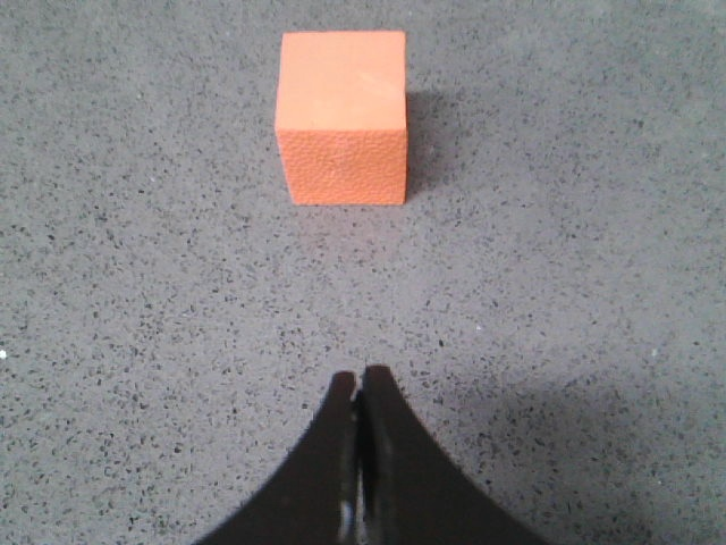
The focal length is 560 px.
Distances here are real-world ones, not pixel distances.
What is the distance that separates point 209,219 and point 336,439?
0.761 feet

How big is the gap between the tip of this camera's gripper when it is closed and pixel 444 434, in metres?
0.137

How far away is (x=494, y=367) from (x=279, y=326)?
0.102m

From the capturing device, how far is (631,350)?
0.258 metres

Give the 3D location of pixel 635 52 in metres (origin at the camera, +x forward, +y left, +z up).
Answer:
(0.352, -0.173, 0.129)

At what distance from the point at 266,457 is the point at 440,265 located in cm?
12.3

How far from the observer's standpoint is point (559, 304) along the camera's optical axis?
27.0 cm

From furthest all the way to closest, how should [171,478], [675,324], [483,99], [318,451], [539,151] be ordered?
[483,99]
[539,151]
[675,324]
[171,478]
[318,451]

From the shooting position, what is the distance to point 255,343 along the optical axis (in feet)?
0.866

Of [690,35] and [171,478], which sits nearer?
[171,478]

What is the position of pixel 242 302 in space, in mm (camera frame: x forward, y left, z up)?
(274, 57, -21)

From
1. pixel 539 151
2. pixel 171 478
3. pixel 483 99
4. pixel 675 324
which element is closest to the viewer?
pixel 171 478

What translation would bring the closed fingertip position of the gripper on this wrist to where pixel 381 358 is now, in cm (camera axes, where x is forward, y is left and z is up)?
(14.2, -0.7, -1.4)

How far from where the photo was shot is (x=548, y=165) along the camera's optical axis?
0.311m

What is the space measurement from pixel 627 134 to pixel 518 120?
61 mm

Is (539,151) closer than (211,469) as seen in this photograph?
No

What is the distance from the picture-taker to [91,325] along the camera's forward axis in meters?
0.270

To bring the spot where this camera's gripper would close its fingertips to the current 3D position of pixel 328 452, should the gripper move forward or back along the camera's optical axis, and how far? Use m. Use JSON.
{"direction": "back", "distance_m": 0.035}

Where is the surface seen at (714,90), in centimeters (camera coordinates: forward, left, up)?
(33.6, -21.2, 10.1)

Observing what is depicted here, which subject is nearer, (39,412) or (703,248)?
(39,412)

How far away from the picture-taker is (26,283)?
282 millimetres

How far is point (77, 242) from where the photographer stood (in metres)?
0.293

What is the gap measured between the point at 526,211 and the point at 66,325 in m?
0.238

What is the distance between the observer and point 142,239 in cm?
29.3

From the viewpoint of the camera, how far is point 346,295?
27.5 cm

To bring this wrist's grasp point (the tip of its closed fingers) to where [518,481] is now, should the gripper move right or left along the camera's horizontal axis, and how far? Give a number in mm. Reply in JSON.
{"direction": "right", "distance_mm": 63}

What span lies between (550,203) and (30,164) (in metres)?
0.290
